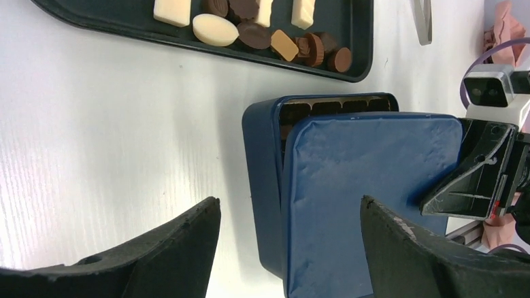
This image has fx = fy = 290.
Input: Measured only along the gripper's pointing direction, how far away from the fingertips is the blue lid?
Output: approx. 89 millimeters
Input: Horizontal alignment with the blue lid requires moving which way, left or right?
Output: right
